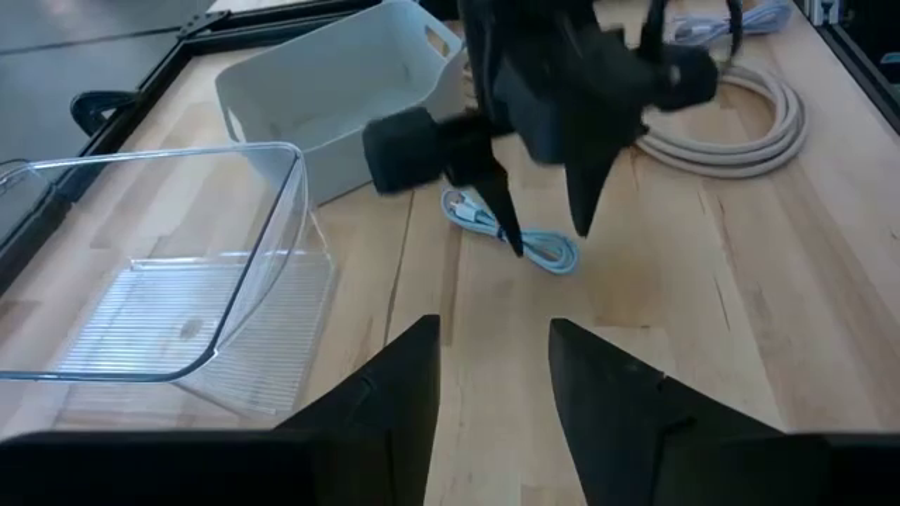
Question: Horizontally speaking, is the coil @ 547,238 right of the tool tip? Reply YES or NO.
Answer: YES

